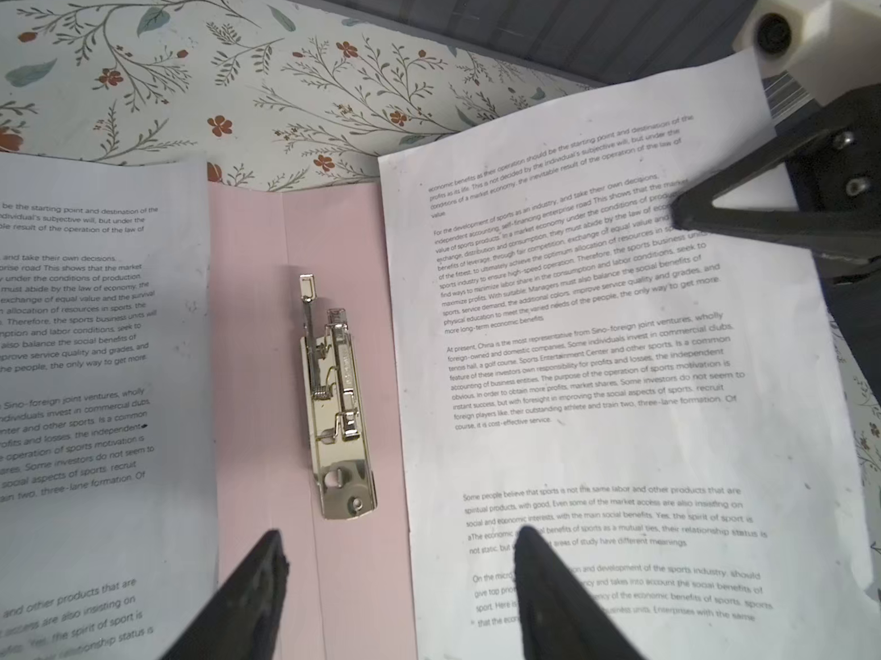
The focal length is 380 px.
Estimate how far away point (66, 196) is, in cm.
21.9
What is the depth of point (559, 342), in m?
0.214
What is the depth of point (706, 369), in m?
0.192
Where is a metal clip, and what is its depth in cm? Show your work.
Position in the image: (332, 391)
Endpoints: (305, 400), (359, 391)
Size in pixels = sqrt((359 - 305)^2 + (400 - 391)^2) = 55 px
Actual size ≈ 3.1 cm
Distance from the camera = focal length * actual size / size in pixels = 380 * 3.1 / 55 = 21.4 cm
